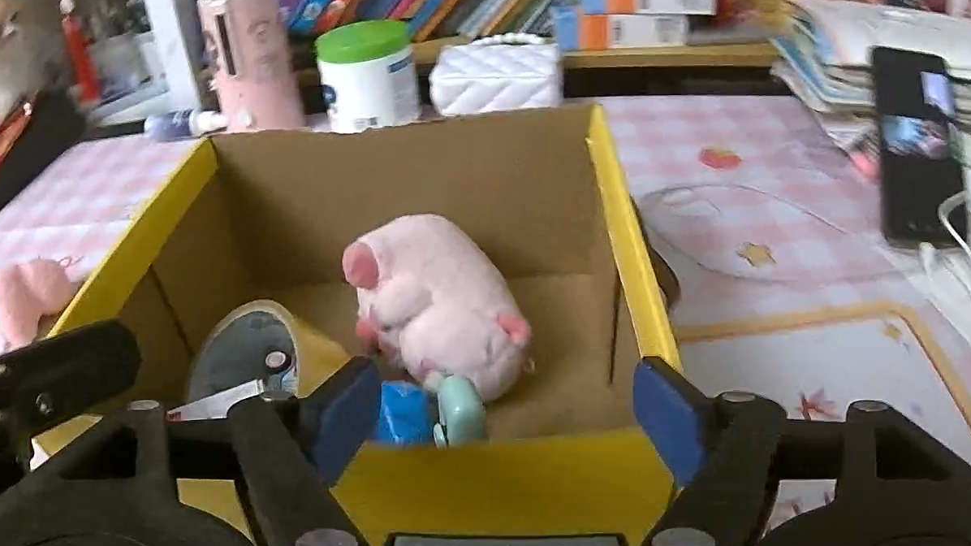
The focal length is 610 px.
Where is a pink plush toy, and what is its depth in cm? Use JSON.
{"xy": [437, 309], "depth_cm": 29.5}
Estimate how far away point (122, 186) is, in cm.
56.6
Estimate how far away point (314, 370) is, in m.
0.259
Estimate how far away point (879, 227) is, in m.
0.414
